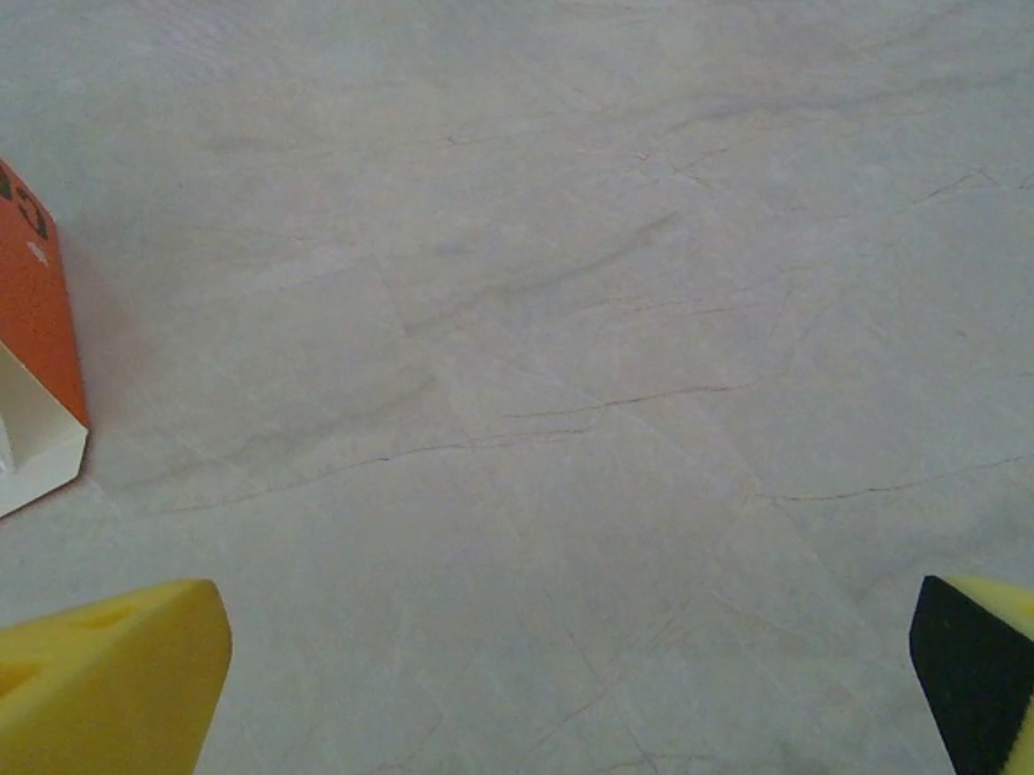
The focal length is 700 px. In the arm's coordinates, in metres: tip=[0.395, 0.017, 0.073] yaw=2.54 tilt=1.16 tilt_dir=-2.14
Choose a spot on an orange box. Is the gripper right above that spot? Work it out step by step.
Orange box: pixel (45, 423)
Going straight down, the gripper lands at: (596, 723)
Error right in the picture ≈ -0.149 m
Error up in the picture ≈ 0.075 m
Picture right, in the arm's axes = (cos(yaw), sin(yaw)) = (cos(2.54), sin(2.54)) = (-0.824, 0.566)
Picture up, in the arm's axes = (-sin(yaw), cos(yaw)) = (-0.566, -0.824)
Move = error right * picture right + error up * picture up = -0.149 * (-0.824, 0.566) + 0.075 * (-0.566, -0.824) = (0.080, -0.146) m
Target = tip + move = (0.395, 0.017) + (0.080, -0.146) = (0.475, -0.129) m
Distance to move = sqrt(0.080^2 + (-0.146)^2) = 0.166 m
Lined up (within 0.02 m)? 0.166 >= 0.02, so no
